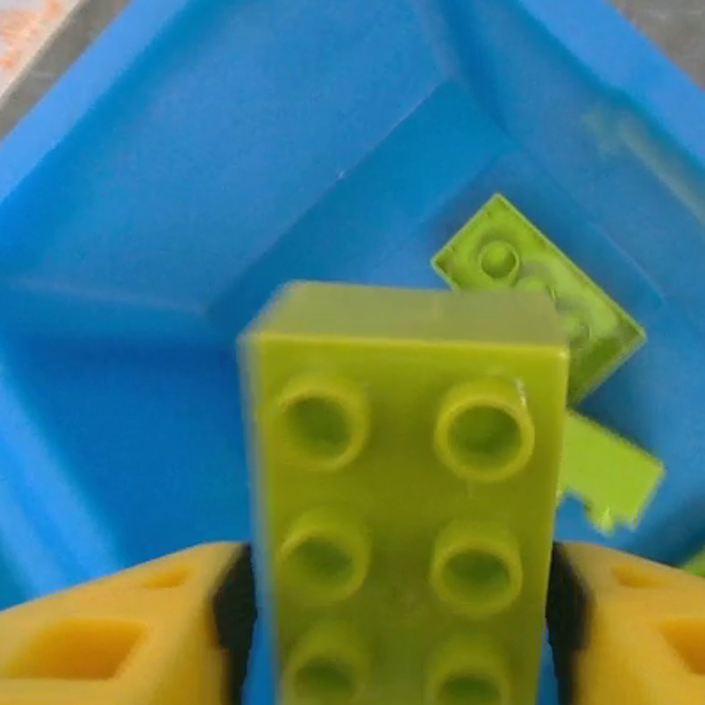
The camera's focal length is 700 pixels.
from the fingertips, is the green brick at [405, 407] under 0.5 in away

no

